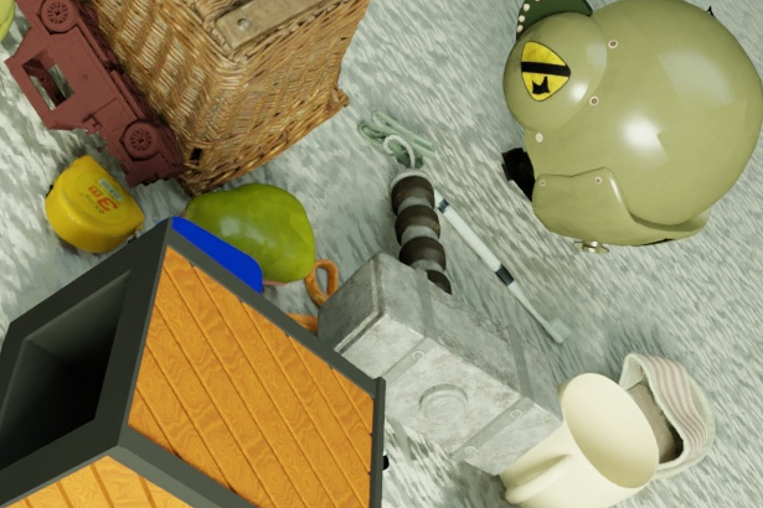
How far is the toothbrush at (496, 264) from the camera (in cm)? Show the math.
Edge pixels: (434, 202), (565, 339)
Actual size parallel to the image plane ≈ 17.6 cm
Size in the image = sqrt((565 - 434)^2 + (339 - 202)^2) = 190 px
Focal length ≈ 1140 px
Distance = focal length * actual size / size in the image = 1140 * 17.6 / 190 = 105.6 cm
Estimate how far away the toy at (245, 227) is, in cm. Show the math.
Edge pixels: (199, 194), (302, 279)
Actual size parallel to the image plane ≈ 9.8 cm
Size in the image = sqrt((302 - 199)^2 + (279 - 194)^2) = 134 px
Distance = focal length * actual size / size in the image = 1140 * 9.8 / 134 = 83.4 cm
